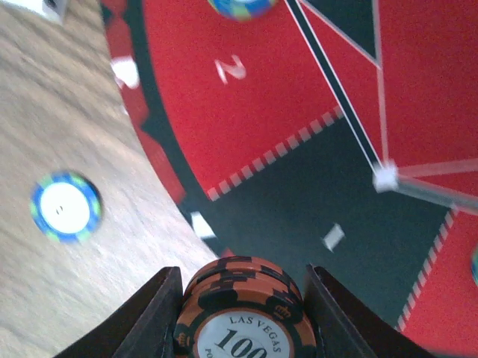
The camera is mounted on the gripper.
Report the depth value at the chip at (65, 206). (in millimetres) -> 166
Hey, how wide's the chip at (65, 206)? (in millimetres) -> 41
